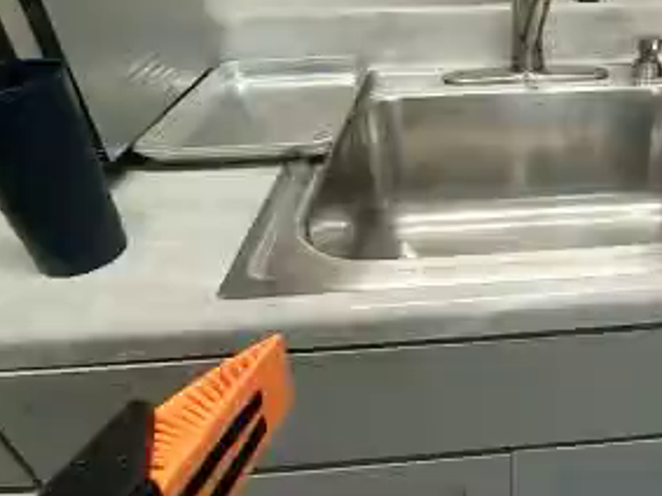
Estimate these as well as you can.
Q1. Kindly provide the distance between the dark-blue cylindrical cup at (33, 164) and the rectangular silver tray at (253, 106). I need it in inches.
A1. Approximately 15.0 inches.

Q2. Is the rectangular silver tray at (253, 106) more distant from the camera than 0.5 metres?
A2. Yes.

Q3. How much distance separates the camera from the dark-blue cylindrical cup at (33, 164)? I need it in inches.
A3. Approximately 20.6 inches.

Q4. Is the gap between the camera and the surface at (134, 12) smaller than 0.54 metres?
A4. No.

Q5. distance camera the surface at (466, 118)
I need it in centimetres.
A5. Approximately 83.3 centimetres.

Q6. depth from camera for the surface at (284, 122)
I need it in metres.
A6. Approximately 0.793 metres.

